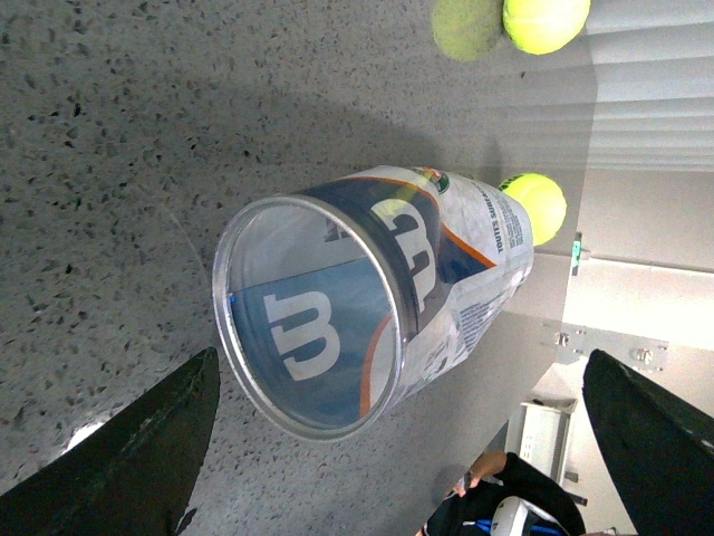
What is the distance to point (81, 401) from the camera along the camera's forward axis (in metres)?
0.119

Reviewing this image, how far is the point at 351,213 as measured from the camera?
0.412ft

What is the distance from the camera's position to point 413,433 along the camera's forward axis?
1.126 ft

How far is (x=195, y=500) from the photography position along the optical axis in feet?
0.525

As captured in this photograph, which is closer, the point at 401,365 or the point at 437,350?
the point at 401,365

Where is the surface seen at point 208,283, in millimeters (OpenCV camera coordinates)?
(-50, 3, 150)

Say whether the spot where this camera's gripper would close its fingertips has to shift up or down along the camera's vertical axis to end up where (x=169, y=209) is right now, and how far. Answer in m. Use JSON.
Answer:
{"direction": "up", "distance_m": 0.041}

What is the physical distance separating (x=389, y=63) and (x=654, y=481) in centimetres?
21.8

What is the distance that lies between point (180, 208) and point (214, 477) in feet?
0.332

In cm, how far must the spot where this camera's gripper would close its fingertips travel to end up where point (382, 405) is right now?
2.9

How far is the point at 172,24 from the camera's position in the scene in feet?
0.412

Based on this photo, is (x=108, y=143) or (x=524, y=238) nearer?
(x=108, y=143)

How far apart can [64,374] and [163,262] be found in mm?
40

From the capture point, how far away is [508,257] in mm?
208

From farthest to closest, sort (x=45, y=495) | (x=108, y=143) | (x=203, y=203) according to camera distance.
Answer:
(x=203, y=203) → (x=108, y=143) → (x=45, y=495)

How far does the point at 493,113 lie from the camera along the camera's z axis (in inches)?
15.78

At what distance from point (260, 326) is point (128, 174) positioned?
2.51 inches

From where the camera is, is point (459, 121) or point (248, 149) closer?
point (248, 149)

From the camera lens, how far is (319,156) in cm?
19.3

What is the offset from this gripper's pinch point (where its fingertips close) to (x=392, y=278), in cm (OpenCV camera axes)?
(0.1, -2.0, 2.0)

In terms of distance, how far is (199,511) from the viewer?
0.531 feet

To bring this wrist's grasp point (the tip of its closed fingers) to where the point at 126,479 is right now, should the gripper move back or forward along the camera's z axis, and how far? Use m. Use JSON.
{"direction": "back", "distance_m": 0.035}

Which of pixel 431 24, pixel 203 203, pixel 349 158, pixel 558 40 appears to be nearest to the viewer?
pixel 203 203

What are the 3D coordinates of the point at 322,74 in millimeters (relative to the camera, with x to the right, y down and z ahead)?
(-14, -84, 187)

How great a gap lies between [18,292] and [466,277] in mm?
138

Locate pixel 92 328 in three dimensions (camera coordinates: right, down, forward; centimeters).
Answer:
(-7.1, 1.5, 11.9)
